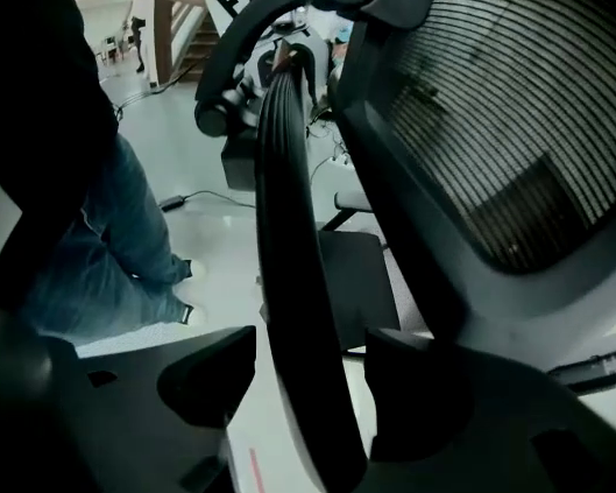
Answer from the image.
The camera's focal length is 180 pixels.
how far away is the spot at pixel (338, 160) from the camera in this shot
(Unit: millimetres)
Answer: Approximately 1356 millimetres.
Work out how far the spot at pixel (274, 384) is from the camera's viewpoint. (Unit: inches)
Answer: About 33.0 inches from the camera.
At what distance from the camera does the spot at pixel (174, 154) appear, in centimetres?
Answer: Around 101.4 centimetres.
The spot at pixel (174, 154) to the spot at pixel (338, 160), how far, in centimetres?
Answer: Around 128.0 centimetres, point to point.
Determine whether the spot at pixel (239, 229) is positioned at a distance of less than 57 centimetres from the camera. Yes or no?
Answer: no
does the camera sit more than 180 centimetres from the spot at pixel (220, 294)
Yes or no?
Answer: no
